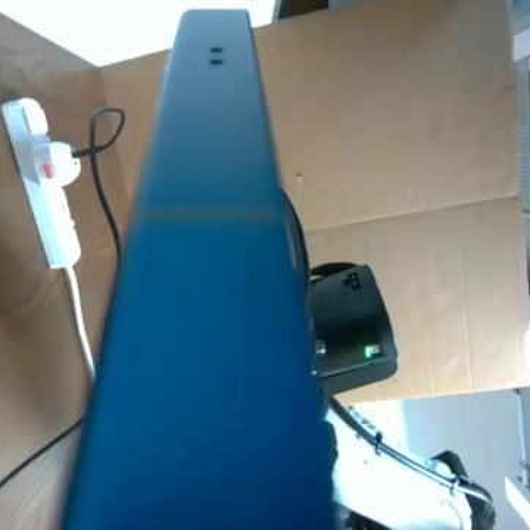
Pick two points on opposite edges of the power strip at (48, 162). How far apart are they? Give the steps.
Actual size: about 20.0 cm
Opposite edges: (28, 98), (78, 257)
Apparent size = sqrt((78 - 28)^2 + (257 - 98)^2) = 167 px
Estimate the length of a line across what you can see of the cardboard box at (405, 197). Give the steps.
Actual size: about 41.0 cm
Opposite edges: (298, 209), (519, 186)
Apparent size = sqrt((519 - 298)^2 + (209 - 186)^2) = 222 px
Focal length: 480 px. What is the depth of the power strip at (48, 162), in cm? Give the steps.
Depth = focal length * actual size / apparent size = 480 * 20.0 / 167 = 57.5 cm
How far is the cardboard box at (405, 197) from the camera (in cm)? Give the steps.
Depth = focal length * actual size / apparent size = 480 * 41.0 / 222 = 88.6 cm
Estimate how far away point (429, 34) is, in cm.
84.7
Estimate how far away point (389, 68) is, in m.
0.870
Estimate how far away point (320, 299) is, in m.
0.279
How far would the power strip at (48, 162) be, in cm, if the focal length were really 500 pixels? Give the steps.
Depth = focal length * actual size / apparent size = 500 * 20.0 / 167 = 59.9 cm
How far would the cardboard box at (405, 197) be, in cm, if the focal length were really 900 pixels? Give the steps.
Depth = focal length * actual size / apparent size = 900 * 41.0 / 222 = 166.2 cm
